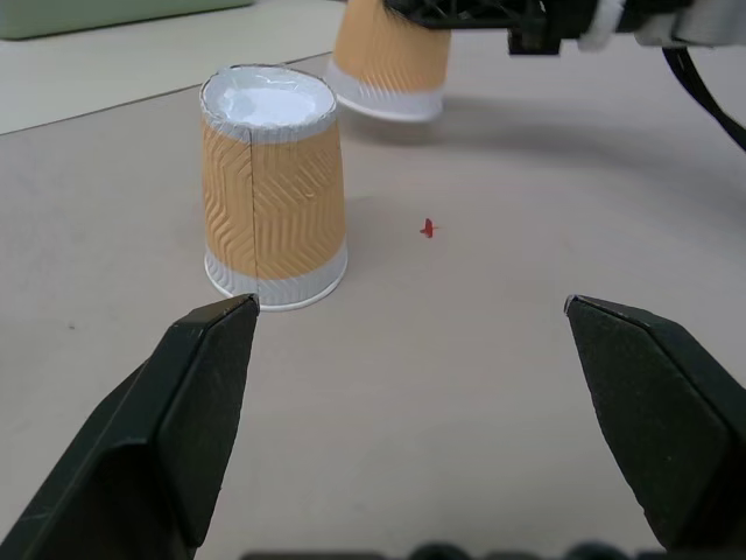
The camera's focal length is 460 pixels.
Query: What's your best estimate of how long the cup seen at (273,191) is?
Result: 0.105m
